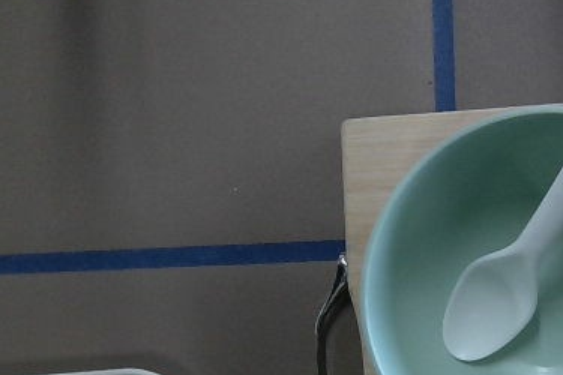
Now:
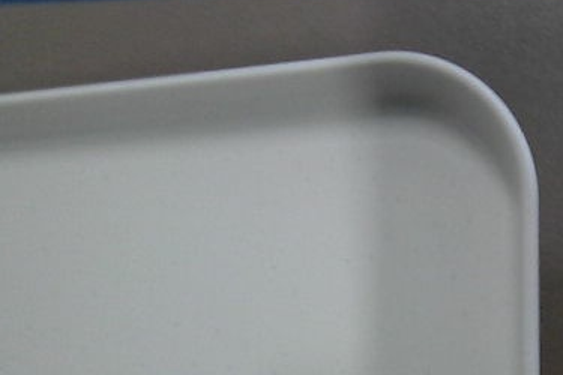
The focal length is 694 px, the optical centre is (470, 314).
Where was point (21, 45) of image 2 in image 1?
out of view
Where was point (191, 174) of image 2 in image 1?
out of view
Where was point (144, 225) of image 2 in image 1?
out of view
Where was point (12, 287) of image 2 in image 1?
out of view
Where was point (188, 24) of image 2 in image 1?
out of view
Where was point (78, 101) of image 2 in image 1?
out of view
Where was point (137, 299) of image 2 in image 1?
out of view
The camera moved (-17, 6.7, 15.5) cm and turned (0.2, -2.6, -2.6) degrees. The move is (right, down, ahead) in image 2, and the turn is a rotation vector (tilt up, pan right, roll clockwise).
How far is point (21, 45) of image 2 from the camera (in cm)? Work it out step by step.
Same point in image 1: out of view, so can't triangulate
Estimated depth ≈ 21.5 cm
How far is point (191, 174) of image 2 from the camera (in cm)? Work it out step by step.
Same point in image 1: out of view, so can't triangulate
Estimated depth ≈ 20.3 cm
